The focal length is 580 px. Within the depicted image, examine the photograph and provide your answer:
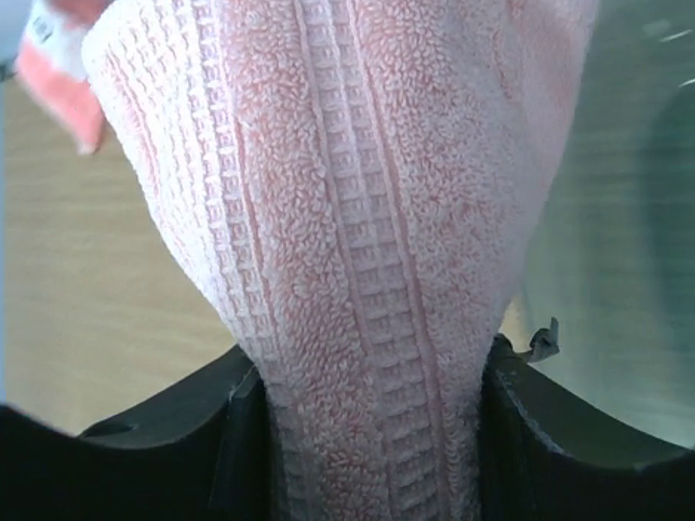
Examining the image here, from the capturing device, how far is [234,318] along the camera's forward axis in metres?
0.09

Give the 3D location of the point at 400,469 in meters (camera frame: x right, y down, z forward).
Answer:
(0.008, 0.031, 0.087)

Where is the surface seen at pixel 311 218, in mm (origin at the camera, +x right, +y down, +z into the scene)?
(-5, -6, 88)

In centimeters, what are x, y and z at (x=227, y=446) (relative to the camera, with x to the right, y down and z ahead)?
(-0.8, 1.3, 4.0)

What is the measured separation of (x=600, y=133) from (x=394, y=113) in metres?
0.26

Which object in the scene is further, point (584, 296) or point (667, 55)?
point (584, 296)

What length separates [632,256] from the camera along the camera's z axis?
29.9cm

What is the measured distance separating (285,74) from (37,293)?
2.551 ft

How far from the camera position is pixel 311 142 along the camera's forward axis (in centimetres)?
8.9

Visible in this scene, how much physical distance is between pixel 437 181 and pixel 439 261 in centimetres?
1.3

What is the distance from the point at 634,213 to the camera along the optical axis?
296 millimetres

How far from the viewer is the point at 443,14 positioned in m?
0.09

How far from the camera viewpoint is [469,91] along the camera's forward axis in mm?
94

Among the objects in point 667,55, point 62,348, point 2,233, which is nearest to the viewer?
point 667,55

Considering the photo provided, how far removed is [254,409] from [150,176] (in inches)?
1.69

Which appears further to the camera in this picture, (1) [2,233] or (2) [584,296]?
(1) [2,233]

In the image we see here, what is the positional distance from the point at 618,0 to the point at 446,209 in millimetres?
275

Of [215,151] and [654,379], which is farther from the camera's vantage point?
[654,379]

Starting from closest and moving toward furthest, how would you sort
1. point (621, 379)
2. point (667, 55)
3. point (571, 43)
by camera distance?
point (571, 43), point (667, 55), point (621, 379)

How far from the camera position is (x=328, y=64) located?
3.56 inches

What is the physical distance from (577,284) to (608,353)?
0.04 meters

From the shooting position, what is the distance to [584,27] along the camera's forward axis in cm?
11.7

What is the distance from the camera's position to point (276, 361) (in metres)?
0.09
